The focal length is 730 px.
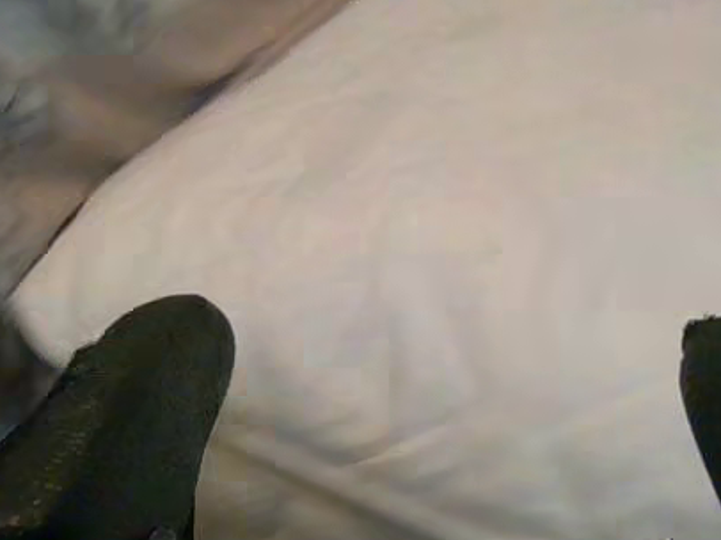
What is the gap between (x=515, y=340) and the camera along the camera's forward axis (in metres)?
0.37

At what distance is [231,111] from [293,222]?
0.20 m

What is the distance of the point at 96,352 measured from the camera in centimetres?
8.5

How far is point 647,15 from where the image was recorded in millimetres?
622

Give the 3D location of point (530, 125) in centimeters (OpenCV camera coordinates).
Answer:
(12.0, -10.2, 51.1)

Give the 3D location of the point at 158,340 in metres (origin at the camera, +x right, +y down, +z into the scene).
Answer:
(-0.023, 0.008, 0.085)

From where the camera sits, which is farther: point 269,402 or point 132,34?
point 132,34

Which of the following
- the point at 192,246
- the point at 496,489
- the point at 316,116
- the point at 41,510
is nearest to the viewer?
the point at 41,510

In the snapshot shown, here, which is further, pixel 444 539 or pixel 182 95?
pixel 182 95

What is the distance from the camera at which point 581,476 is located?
12.73 inches

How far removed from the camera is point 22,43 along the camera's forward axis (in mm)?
491

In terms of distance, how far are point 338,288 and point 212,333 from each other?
1.065 feet

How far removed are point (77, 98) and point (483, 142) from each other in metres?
0.29

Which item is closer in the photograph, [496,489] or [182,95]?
[496,489]

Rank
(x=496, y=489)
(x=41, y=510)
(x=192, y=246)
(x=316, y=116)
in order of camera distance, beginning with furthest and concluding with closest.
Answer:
(x=316, y=116), (x=192, y=246), (x=496, y=489), (x=41, y=510)

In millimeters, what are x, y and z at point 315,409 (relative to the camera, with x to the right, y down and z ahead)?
(-24, 74, 383)

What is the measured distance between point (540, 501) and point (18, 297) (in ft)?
1.11

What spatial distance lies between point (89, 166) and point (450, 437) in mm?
345

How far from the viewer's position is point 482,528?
0.34m

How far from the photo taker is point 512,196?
1.479 ft

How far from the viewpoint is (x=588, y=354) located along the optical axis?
1.153ft

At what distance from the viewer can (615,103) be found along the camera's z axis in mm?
514

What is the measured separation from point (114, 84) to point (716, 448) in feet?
1.76
